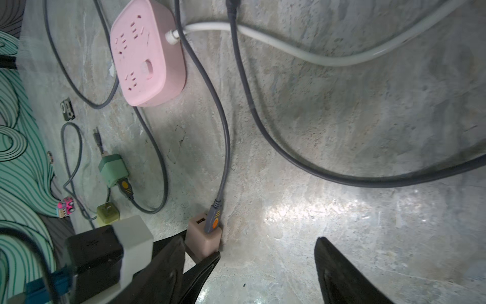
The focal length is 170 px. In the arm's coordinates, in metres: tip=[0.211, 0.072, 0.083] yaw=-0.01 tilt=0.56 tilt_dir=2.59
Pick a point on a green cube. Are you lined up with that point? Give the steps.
Green cube: at (113, 170)
Spot straight below the gripper: (289, 190)
Offset right in the image ≈ -0.310 m
Offset up in the image ≈ -0.022 m (measured parallel to the ground, though from here the point appears above the landing spot)
Image right, in the arm's axes = (cos(yaw), sin(yaw)) = (cos(-0.01), sin(-0.01)) = (1.000, -0.010)
Image up, in the arm's axes = (-sin(yaw), cos(yaw)) = (0.010, 1.000)
Move = offset right × image right + offset up × image up = -0.310 × (1.000, -0.010) + (-0.022) × (0.010, 1.000) = (-0.310, -0.019) m
New position = tip + move = (0.211, 0.072) + (-0.310, -0.019) = (-0.099, 0.053) m
Distance to move = √((-0.310)² + (-0.019)²) = 0.311 m
Lined up (within 0.02 m)? 0.311 ≥ 0.02, so no
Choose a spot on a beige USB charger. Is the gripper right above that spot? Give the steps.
Beige USB charger: at (202, 243)
Spot straight below the gripper: (289, 190)
Offset right in the image ≈ -0.093 m
Offset up in the image ≈ -0.072 m
Image right, in the arm's axes = (cos(yaw), sin(yaw)) = (cos(-0.01), sin(-0.01)) = (1.000, -0.010)
Image up, in the arm's axes = (-sin(yaw), cos(yaw)) = (0.010, 1.000)
Move = offset right × image right + offset up × image up = -0.093 × (1.000, -0.010) + (-0.072) × (0.010, 1.000) = (-0.094, -0.071) m
New position = tip + move = (0.211, 0.072) + (-0.094, -0.071) = (0.117, 0.001) m
Distance to move = √((-0.094)² + (-0.071)²) = 0.118 m
Lined up (within 0.02 m)? 0.118 ≥ 0.02, so no
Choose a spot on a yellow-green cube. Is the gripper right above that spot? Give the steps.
Yellow-green cube: at (107, 214)
Spot straight below the gripper: (289, 190)
Offset right in the image ≈ -0.376 m
Offset up in the image ≈ -0.124 m
Image right, in the arm's axes = (cos(yaw), sin(yaw)) = (cos(-0.01), sin(-0.01)) = (1.000, -0.010)
Image up, in the arm's axes = (-sin(yaw), cos(yaw)) = (0.010, 1.000)
Move = offset right × image right + offset up × image up = -0.376 × (1.000, -0.010) + (-0.124) × (0.010, 1.000) = (-0.377, -0.120) m
New position = tip + move = (0.211, 0.072) + (-0.377, -0.120) = (-0.166, -0.048) m
Distance to move = √((-0.377)² + (-0.120)²) = 0.396 m
Lined up (within 0.02 m)? 0.396 ≥ 0.02, so no
